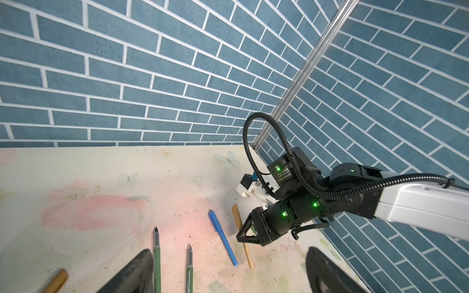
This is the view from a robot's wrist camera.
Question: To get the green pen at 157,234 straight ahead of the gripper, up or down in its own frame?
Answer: Go down.

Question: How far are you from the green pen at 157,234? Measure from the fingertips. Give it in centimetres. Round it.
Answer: Close to 31 centimeters.

